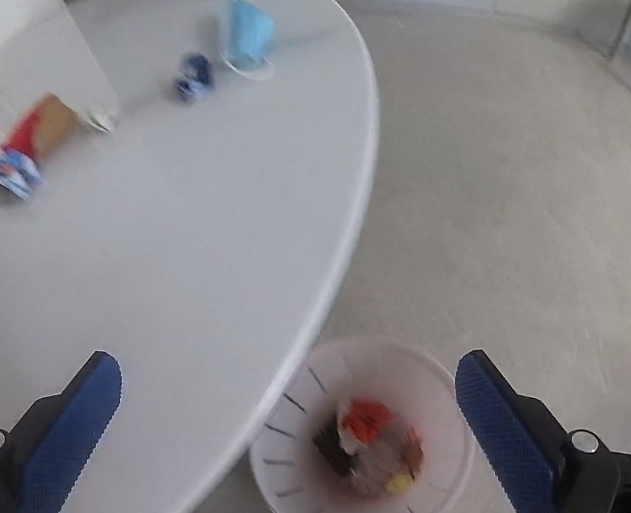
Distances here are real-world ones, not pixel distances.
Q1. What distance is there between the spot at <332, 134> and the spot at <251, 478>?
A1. Around 83.4 centimetres

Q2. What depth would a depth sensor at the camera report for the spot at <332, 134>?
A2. Around 34.5 centimetres

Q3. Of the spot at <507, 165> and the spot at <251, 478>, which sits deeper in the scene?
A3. The spot at <507, 165>

